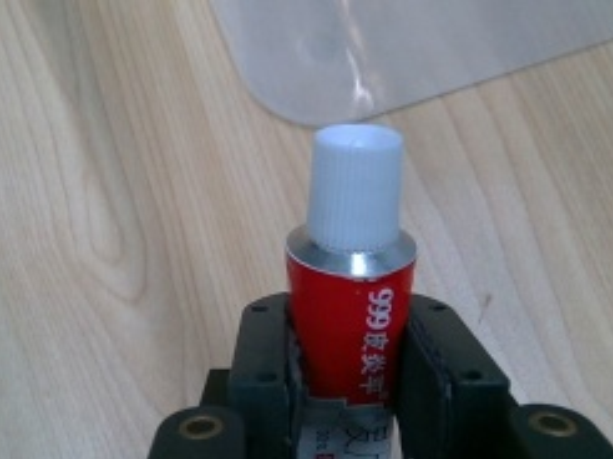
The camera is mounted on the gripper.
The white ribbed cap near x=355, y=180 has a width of 1.4 centimetres.
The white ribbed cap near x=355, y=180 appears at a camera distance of 8.2 centimetres.
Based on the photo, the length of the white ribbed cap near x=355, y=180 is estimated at 1.9 centimetres.
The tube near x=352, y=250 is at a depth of 8.6 centimetres.
